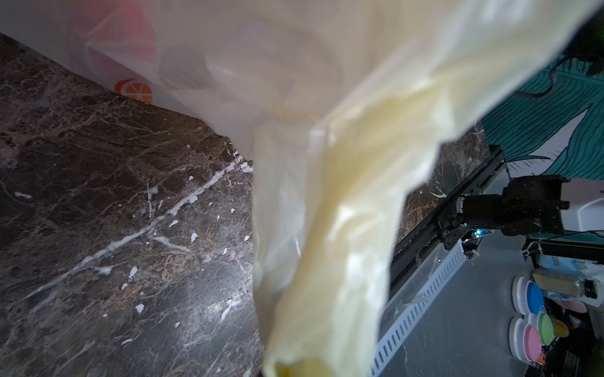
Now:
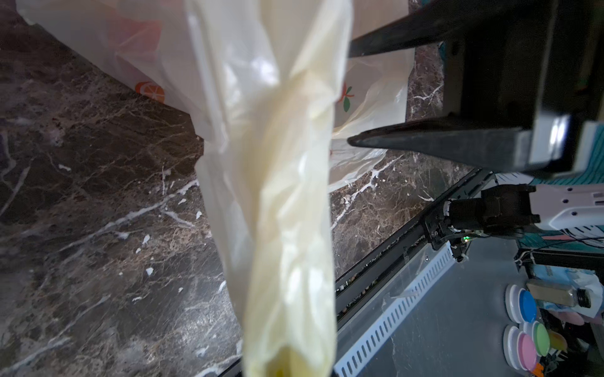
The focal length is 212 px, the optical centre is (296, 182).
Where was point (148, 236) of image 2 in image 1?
[135, 267]
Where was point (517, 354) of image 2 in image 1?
[523, 346]
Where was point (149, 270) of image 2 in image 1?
[139, 306]
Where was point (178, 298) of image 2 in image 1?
[175, 335]
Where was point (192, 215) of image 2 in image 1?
[186, 238]
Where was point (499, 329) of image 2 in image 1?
[505, 321]
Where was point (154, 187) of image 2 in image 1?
[139, 210]
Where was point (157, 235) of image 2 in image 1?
[146, 266]
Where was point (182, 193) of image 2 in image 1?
[173, 214]
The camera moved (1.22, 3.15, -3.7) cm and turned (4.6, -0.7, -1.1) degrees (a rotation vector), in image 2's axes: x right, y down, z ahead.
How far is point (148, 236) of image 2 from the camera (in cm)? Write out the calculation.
Match in image 1: (135, 267)
Lens distortion: small
Corrected for the turn = (135, 267) rotated by (-4.6, 0.7, 1.1) degrees = (132, 283)
Parallax in y = 283 - 236 = 47 px
Pixels from centre = 283 - 182 = 101 px
Depth = (focal length * move down - pixels from centre * move ahead) / parallax = (212 * 3.15 - 101 * (-3.7)) / 47 = (667.8 - (-373.7)) / 47 = 1041.5 / 47 = 22.2 cm
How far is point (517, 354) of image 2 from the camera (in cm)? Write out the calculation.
Match in image 1: (523, 346)
Lens distortion: small, but non-square pixels can throw off triangulation
Depth by eye: about 48.7 cm
